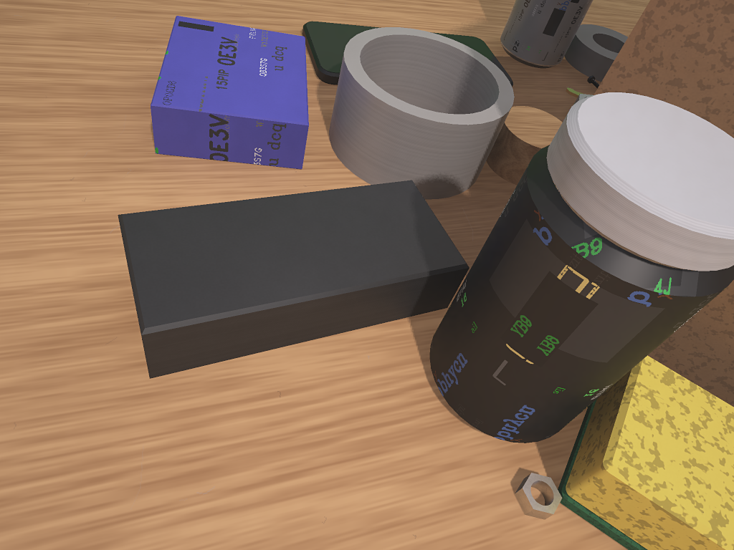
- Need to know how much deeper the surface at 315,462 is than the jar located at 589,265.
- 5.1 cm.
- camera to the block located at 283,271 distance pls
- 19.4 cm.
- How far from the camera would you say the surface at 246,113 is?
- 25.4 cm.
- Camera distance of the box located at 231,95?
- 26.0 cm.
- Say the depth of the surface at 93,27.
- 32.5 cm.
- How far is the block located at 283,271 to the jar located at 589,265?
- 10.6 cm.
